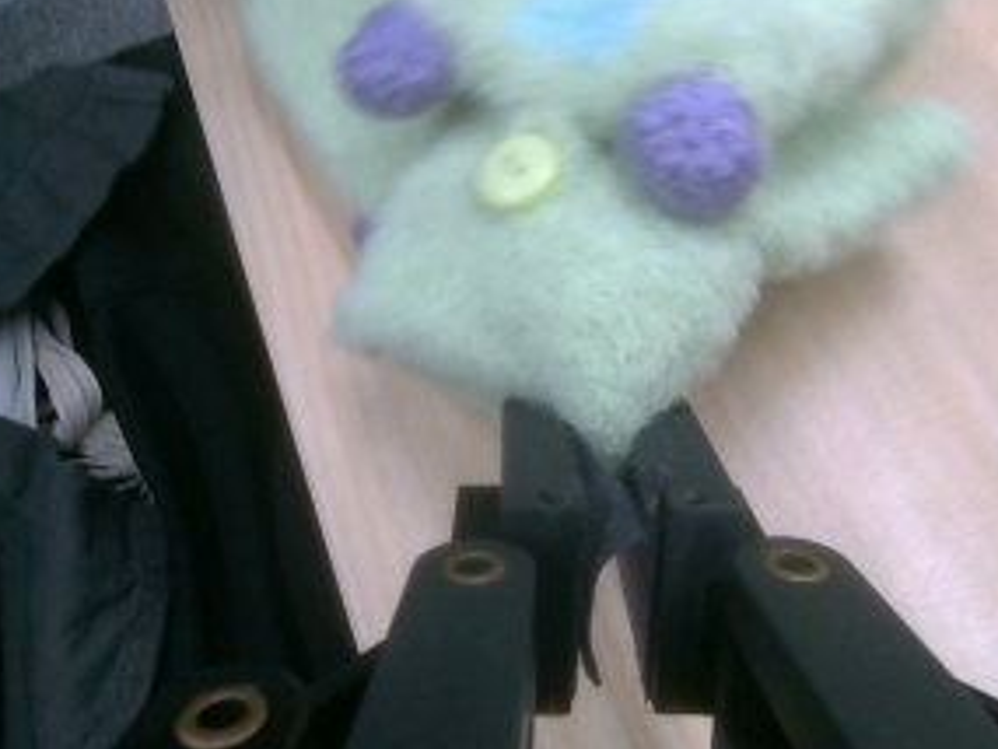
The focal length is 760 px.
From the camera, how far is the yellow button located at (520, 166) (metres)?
0.09 metres
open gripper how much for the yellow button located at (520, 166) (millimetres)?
10 millimetres
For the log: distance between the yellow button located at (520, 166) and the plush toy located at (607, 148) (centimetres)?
1 centimetre
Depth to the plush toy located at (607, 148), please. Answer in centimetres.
9 centimetres
